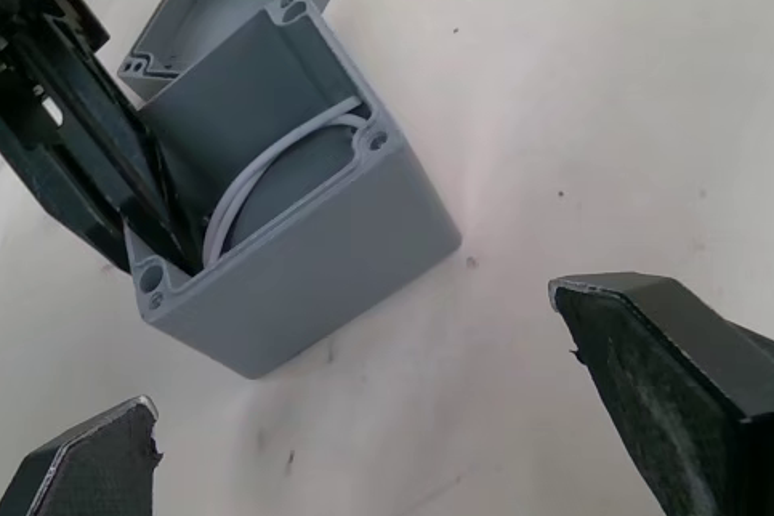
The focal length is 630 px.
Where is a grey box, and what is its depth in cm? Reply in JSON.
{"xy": [343, 221], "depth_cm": 13.9}
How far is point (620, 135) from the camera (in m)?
0.161
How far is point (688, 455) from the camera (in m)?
0.070
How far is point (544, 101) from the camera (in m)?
0.175
